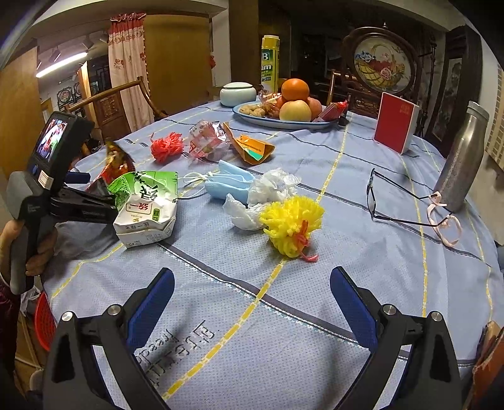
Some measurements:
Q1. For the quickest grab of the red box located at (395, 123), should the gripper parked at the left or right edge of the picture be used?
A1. right

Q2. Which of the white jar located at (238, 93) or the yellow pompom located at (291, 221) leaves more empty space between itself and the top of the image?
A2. the yellow pompom

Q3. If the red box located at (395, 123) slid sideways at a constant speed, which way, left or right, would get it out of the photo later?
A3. left

